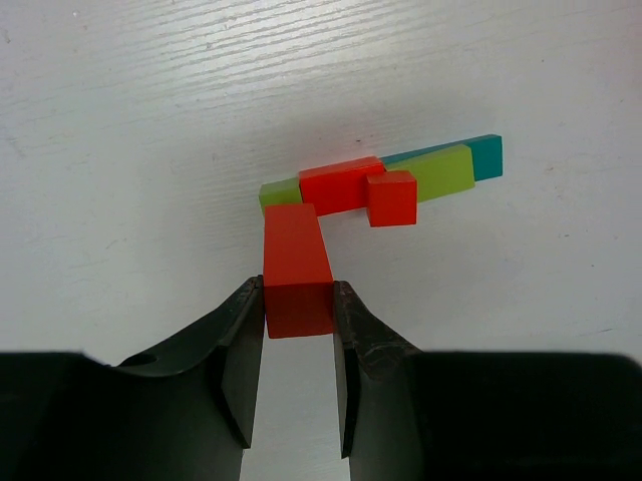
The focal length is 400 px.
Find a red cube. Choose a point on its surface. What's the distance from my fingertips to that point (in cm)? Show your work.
Where the fingertips would meet: at (299, 288), depth ≈ 14.9 cm
Red cube: at (391, 189), depth ≈ 20.6 cm
Ahead = object depth - fingertip depth = 20.6 - 14.9 = 5.7 cm
Right of the fingertips ≈ 4.6 cm
Down from the fingertips ≈ -4.5 cm
Distance = √(ahead² + right² + down²) = √(5.7² + 4.6² + (-4.5)²) = 8.6 cm
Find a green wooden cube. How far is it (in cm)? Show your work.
Pixel: (444, 172)
Opposite edges: (427, 153), (439, 197)
Size in pixels = √((439 - 427)² + (197 - 153)²) = 46 px
Actual size ≈ 2.7 cm
Depth = focal length · actual size / size in pixels = 400 · 2.7 / 46 = 23.5 cm
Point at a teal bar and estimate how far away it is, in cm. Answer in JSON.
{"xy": [487, 149], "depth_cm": 23.8}
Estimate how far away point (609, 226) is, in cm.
27.6
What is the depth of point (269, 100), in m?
0.234
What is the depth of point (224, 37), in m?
0.220
